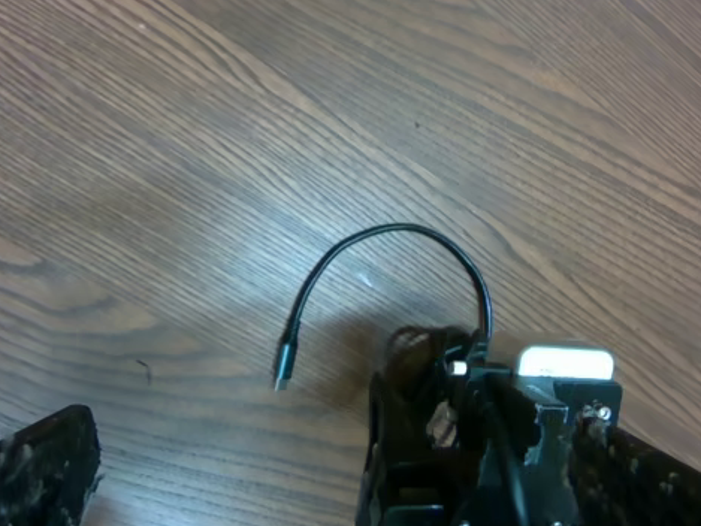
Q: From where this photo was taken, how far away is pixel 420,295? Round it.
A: approximately 32 cm
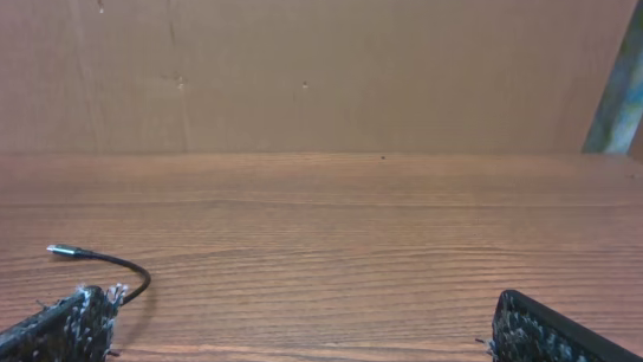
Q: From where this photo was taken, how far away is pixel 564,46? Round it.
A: approximately 57 cm
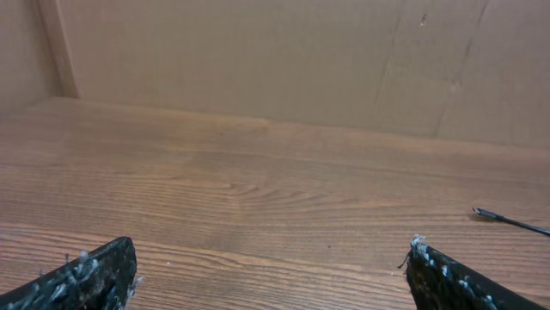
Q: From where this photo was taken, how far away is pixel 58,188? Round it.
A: approximately 37 cm
